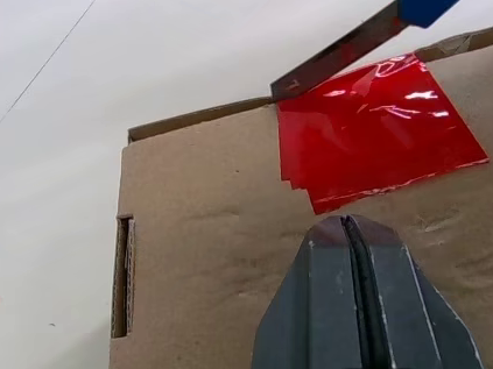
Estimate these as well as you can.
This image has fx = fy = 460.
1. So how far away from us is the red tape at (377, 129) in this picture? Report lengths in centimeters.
12.8
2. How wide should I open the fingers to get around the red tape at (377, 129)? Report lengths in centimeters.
5.1
